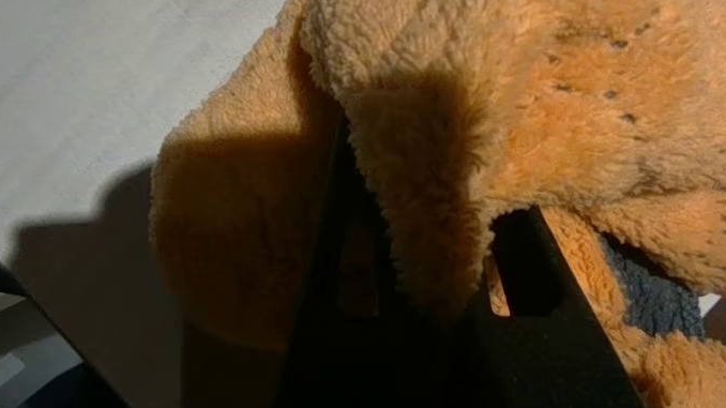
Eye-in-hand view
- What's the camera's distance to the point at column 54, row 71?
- 16.5 centimetres
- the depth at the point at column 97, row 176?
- 16.6 centimetres
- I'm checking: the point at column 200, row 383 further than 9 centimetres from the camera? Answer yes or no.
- yes
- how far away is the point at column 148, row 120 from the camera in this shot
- 16.7 centimetres
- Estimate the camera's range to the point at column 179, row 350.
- 16.6 centimetres
